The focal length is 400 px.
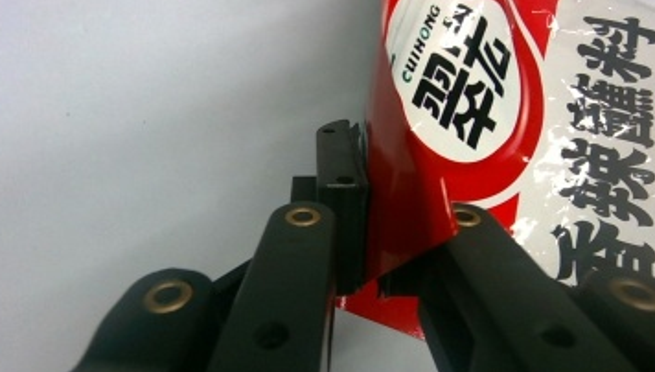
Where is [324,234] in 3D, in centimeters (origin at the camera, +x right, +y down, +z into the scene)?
(0.0, 0.9, 7.2)

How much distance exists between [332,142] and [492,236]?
4.5cm

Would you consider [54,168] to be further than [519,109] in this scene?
No

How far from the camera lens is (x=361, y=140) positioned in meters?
0.101

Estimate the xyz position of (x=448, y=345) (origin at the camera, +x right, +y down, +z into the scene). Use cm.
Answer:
(2.1, 2.8, 7.1)

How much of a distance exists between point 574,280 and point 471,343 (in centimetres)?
6.1

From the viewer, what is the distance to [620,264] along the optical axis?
4.25 inches

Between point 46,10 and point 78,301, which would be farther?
point 46,10

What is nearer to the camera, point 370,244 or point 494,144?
point 370,244

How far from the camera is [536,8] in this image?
14.0 centimetres

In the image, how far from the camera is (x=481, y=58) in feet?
0.405

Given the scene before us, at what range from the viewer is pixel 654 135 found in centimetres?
12.7

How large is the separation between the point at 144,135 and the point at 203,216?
28 mm

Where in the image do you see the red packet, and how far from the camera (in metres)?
(540,113), 0.127 metres

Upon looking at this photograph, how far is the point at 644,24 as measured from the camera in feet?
0.468

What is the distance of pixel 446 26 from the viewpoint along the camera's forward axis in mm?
121

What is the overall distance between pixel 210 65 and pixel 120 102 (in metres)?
0.027

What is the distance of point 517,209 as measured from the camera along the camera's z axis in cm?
11.4
